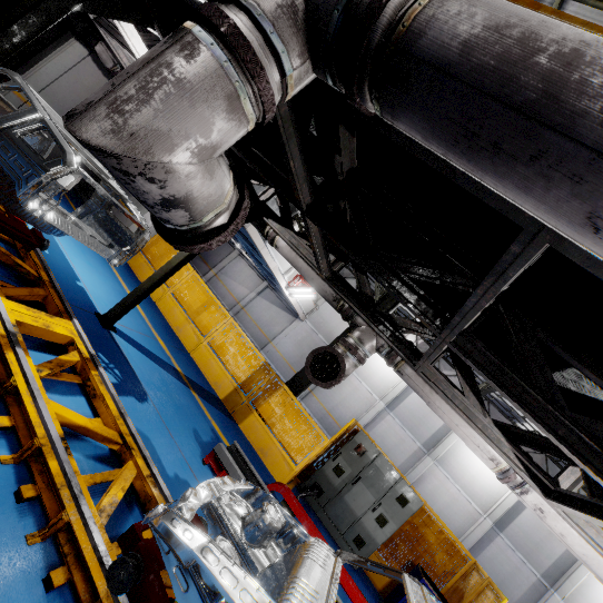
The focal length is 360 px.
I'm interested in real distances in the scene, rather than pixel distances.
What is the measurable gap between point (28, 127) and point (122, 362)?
3.59 metres

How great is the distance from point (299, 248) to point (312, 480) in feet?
20.8

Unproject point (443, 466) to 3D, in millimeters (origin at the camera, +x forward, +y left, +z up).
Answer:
(22251, -8334, -9753)

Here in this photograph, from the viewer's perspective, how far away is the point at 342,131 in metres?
3.45

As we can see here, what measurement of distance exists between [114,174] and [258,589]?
2530 millimetres

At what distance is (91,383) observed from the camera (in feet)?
13.9

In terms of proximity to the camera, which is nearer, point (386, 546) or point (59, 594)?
point (59, 594)

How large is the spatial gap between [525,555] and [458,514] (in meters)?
3.46

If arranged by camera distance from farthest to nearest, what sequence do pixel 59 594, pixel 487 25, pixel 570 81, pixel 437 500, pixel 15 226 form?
pixel 437 500, pixel 15 226, pixel 59 594, pixel 487 25, pixel 570 81

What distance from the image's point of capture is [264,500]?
390 centimetres

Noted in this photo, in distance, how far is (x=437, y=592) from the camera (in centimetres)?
792

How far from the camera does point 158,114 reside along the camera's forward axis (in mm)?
1319

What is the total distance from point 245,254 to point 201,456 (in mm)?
21839

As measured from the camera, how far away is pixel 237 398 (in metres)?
9.01

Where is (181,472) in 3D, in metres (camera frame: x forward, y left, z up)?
(4.98, 1.68, -2.36)

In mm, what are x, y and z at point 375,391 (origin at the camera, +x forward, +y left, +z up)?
(24179, -4794, -5854)

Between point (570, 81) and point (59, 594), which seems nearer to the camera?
point (570, 81)

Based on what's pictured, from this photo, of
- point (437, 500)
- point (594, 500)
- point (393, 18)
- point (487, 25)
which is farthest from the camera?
point (437, 500)

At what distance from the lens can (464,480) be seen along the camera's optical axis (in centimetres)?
2189

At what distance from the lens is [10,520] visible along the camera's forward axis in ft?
8.20

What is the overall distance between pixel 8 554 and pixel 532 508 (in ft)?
17.8

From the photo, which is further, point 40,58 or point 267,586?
point 40,58

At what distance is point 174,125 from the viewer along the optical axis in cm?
136
